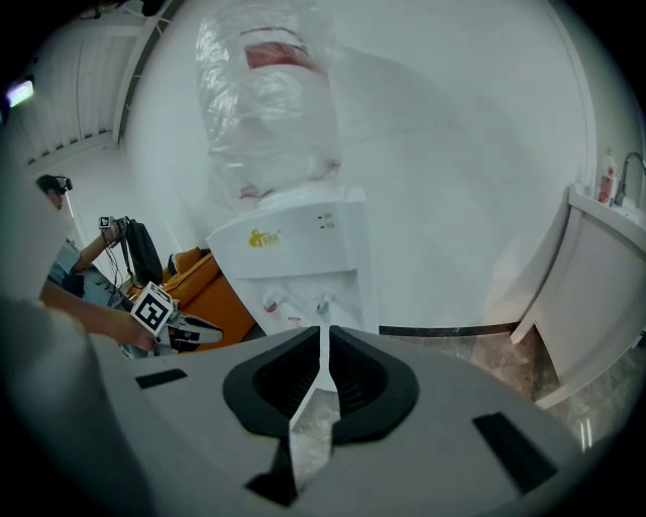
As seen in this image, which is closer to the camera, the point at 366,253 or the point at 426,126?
the point at 366,253

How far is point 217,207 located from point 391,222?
2.769 ft

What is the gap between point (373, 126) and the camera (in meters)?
0.332

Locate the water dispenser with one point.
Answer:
(302, 266)

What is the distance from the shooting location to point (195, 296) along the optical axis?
22.94 inches

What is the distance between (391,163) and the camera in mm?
369

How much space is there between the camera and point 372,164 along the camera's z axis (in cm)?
38.7

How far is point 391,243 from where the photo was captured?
492 mm

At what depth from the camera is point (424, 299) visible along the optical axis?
557 mm

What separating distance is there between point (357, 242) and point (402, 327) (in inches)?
28.80

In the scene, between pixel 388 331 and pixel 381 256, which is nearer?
pixel 381 256

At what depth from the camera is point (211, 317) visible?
64.8 cm

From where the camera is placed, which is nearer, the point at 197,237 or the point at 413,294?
the point at 413,294

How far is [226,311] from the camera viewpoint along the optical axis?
2.406 ft

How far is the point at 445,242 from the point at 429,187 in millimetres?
190

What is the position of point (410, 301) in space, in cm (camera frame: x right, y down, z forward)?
(36.5, 20.0, 58.6)

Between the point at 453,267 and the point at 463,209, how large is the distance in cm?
20.8

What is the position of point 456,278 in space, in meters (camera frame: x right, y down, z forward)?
(0.493, 0.088, 0.461)
